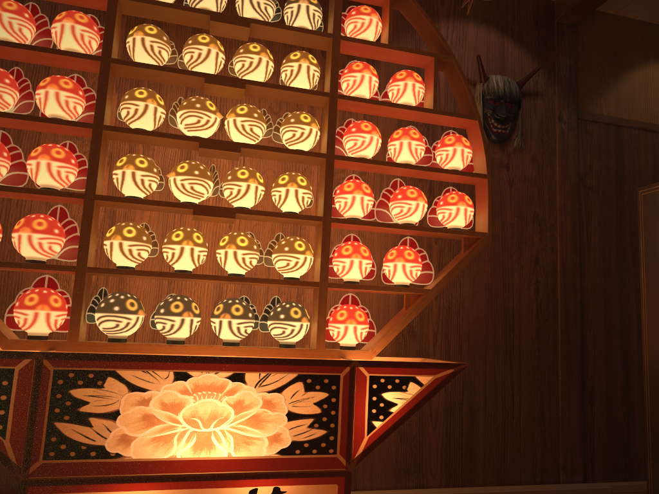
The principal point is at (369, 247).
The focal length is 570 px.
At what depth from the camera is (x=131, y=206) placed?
1791 millimetres

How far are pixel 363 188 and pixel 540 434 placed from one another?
1580 millimetres

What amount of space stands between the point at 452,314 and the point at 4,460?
1.81 metres

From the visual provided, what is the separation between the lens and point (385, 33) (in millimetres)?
2117

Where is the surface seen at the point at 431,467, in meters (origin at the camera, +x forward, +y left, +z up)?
(2.54, -0.28, -0.99)

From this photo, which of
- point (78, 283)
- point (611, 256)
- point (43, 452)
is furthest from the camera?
point (611, 256)

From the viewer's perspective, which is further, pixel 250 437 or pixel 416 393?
pixel 416 393

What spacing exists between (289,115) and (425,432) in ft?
4.98

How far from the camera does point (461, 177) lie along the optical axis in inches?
82.8

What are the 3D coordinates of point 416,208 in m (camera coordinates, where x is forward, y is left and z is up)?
(2.00, -0.17, 0.13)

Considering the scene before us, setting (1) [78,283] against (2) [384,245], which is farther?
(2) [384,245]

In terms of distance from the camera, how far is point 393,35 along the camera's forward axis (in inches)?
110

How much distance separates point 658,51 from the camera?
3.25 meters

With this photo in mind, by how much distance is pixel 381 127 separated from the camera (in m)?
2.70

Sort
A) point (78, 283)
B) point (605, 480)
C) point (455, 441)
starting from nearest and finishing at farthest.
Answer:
point (78, 283)
point (455, 441)
point (605, 480)

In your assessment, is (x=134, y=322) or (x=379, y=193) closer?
(x=134, y=322)

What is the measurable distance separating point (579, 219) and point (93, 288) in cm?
231

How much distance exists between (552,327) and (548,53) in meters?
1.45

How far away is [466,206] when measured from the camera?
2.05 m

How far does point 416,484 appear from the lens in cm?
251

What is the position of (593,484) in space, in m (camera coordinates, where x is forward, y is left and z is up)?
(2.69, -1.06, -1.13)

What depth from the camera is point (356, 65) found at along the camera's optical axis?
202cm

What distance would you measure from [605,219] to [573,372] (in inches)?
32.3
